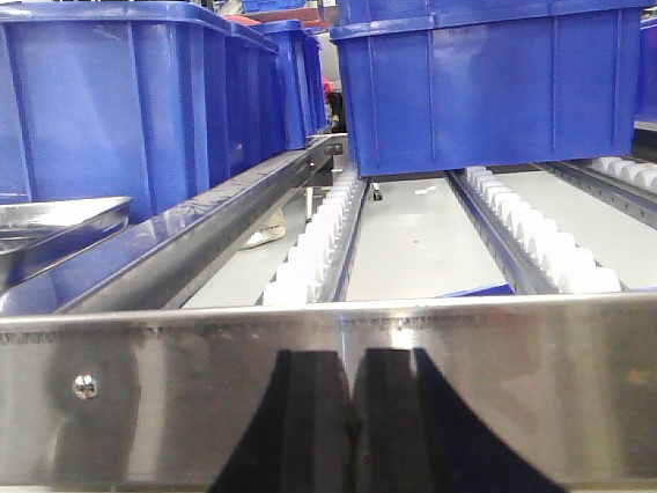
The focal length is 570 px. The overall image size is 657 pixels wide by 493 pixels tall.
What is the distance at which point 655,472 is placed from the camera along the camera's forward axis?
0.639ft

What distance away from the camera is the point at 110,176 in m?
0.485

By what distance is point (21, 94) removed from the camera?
0.454 metres

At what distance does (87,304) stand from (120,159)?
259mm

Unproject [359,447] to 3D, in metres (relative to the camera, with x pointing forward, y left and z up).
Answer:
(0.086, -0.005, -0.030)

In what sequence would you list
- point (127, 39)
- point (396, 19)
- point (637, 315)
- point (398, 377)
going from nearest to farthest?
point (398, 377), point (637, 315), point (127, 39), point (396, 19)

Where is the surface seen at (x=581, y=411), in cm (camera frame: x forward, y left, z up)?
(19.3, -8.4, -5.5)

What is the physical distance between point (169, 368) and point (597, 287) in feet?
0.645

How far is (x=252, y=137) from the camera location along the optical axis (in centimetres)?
64.5

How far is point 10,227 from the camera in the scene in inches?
19.14

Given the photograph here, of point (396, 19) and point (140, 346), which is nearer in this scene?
point (140, 346)

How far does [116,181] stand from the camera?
1.599 feet

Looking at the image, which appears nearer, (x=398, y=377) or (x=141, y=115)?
(x=398, y=377)

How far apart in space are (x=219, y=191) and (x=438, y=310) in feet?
1.187

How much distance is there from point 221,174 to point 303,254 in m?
0.195

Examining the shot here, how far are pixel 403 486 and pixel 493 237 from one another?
0.398 meters

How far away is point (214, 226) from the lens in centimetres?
44.4

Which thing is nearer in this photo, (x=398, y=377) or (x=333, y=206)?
(x=398, y=377)

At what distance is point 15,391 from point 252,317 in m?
0.088

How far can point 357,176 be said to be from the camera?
0.710 meters

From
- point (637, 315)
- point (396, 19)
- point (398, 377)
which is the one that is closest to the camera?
point (398, 377)

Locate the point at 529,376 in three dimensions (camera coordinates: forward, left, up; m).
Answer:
(0.195, -0.068, -0.044)

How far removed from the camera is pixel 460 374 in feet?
0.654
